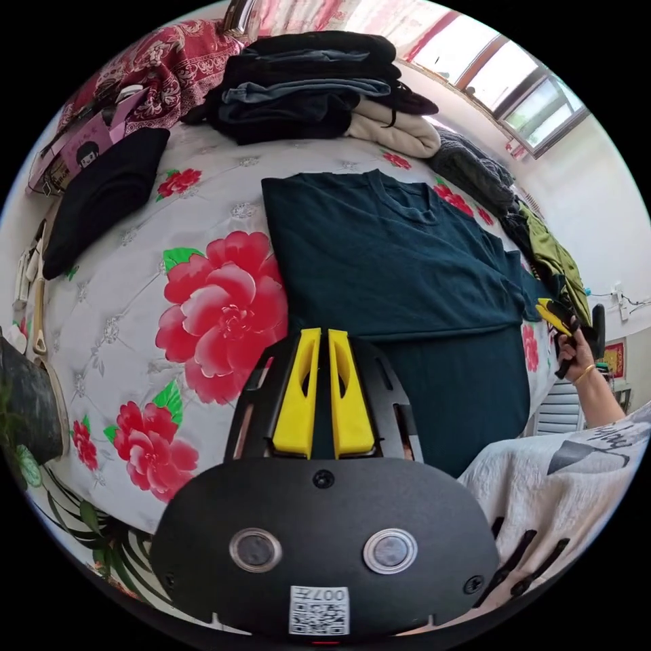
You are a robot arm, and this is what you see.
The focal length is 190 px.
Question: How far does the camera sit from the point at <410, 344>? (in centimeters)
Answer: 20.5

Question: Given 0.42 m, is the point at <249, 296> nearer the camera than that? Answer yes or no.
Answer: yes

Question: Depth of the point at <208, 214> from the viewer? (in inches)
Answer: 7.2

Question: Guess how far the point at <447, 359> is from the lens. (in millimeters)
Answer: 216

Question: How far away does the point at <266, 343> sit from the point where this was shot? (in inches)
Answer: 6.8

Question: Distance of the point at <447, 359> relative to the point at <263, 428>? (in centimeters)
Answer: 23.4

